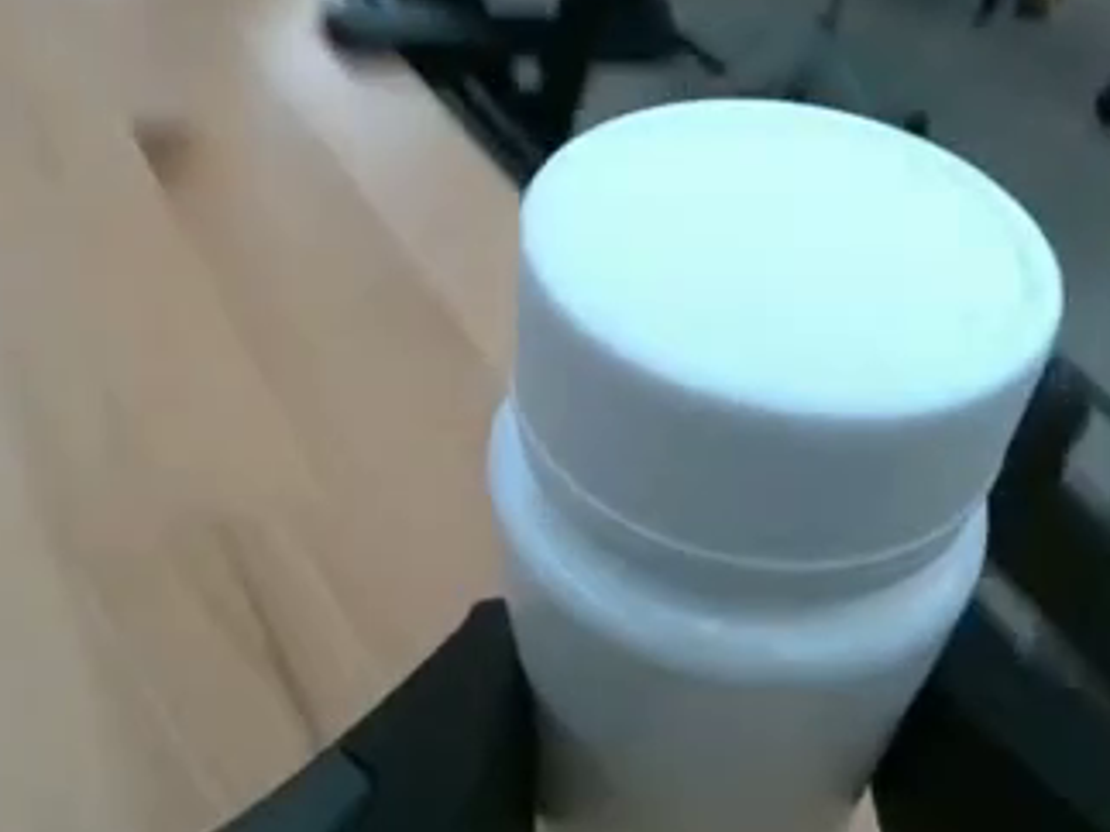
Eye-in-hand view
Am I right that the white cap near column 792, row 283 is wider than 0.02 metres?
Yes
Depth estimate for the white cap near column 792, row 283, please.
67 millimetres
